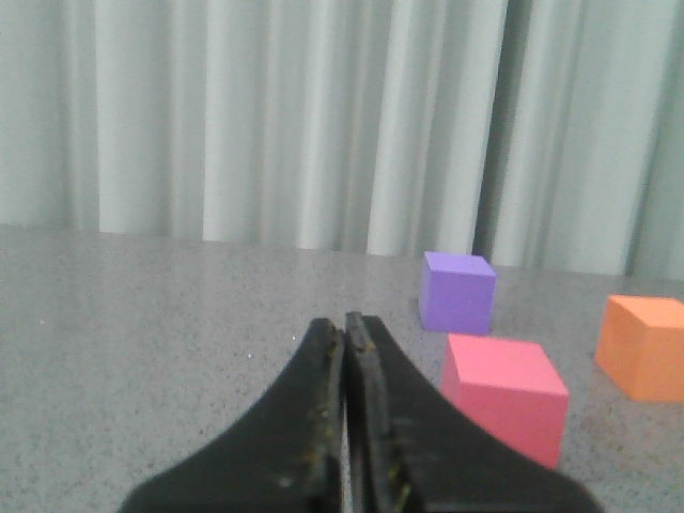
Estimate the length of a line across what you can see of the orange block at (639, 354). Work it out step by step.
True size ≈ 8.7 cm
Edge pixels: (639, 296), (639, 401)
Size in the image = 401 - 296 = 105 px
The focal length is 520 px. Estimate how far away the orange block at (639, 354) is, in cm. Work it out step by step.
Distance = focal length * true size / size in the image = 520 * 8.7 / 105 = 43.1 cm
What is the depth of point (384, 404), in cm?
7.9
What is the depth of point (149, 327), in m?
0.463
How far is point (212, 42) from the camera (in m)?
0.669
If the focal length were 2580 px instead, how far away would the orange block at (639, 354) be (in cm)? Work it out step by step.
Distance = focal length * true size / size in the image = 2580 * 8.7 / 105 = 213.8 cm
